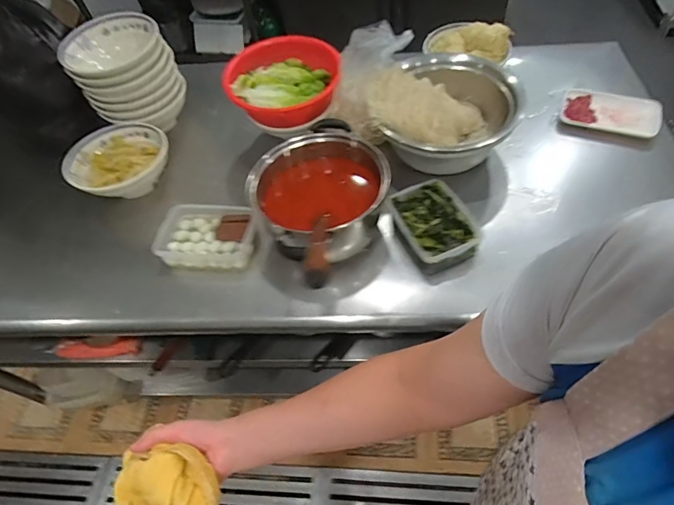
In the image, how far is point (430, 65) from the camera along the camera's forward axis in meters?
0.982

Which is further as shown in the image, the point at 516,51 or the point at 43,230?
the point at 516,51

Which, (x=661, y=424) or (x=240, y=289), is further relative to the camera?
(x=240, y=289)

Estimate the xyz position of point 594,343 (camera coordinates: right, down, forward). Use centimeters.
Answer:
(14.0, 5.0, 21.8)

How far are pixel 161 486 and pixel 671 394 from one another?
457mm

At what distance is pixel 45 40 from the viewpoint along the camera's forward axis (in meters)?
1.016

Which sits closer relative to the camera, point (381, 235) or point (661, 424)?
point (661, 424)

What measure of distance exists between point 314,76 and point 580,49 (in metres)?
0.737

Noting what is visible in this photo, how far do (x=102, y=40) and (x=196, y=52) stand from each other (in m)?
1.671

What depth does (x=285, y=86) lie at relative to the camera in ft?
3.213

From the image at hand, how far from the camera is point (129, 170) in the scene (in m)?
0.987

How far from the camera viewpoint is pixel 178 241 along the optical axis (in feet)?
2.925

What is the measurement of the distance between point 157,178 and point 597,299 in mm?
1037

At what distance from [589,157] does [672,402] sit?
908 millimetres

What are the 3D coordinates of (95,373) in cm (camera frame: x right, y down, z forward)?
(-73.6, 37.3, 134.5)

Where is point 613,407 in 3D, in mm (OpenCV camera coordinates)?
(144, 81, 209)

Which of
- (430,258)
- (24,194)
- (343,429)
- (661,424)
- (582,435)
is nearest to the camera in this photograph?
(661,424)

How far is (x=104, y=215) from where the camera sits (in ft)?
3.433

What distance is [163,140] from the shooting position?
1.002m

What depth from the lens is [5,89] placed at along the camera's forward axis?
1.025m

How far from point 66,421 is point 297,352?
1035 millimetres

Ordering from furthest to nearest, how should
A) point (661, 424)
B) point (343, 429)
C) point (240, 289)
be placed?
point (240, 289) > point (343, 429) > point (661, 424)

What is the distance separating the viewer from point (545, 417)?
0.276 m
